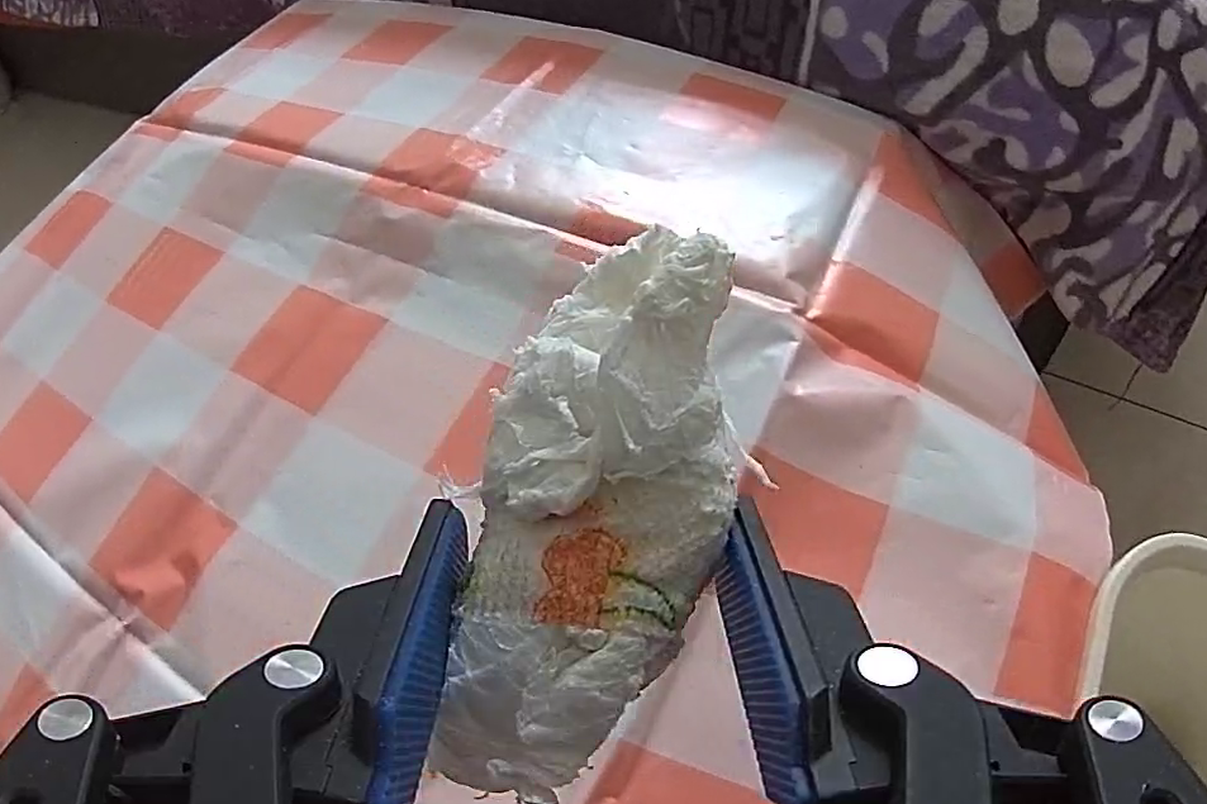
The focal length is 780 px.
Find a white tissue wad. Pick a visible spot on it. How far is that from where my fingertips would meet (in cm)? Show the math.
Where the fingertips would meet: pixel (602, 546), depth: about 12.9 cm
White tissue wad: pixel (612, 466), depth: about 10.3 cm
Forward = object depth - fingertip depth = 10.3 - 12.9 = -2.6 cm
Right of the fingertips: about 0.1 cm
Down from the fingertips: about -1.8 cm
Total distance = sqrt(forward^2 + right^2 + down^2) = sqrt((-2.6)^2 + 0.1^2 + (-1.8)^2) = 3.2 cm
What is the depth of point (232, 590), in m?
0.27
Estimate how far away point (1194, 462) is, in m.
0.52
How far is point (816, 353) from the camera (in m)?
0.30
